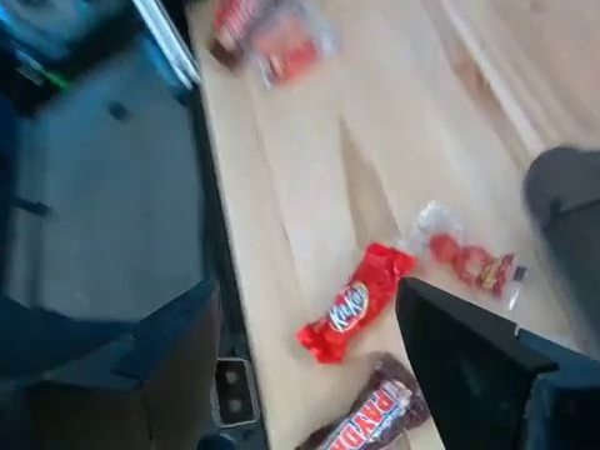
Question: Tell me how far the end effector's fingertips are from the red KitKat at [351, 308]. Use a full sentence.
Answer: From the fingertips, the distance to the red KitKat at [351, 308] comes to 6.2 in.

Question: How far must the fingertips go to be at the brown bar at [366, 416]? Use a full sentence.
Answer: The brown bar at [366, 416] is located 6.3 in from the end effector's fingertips.

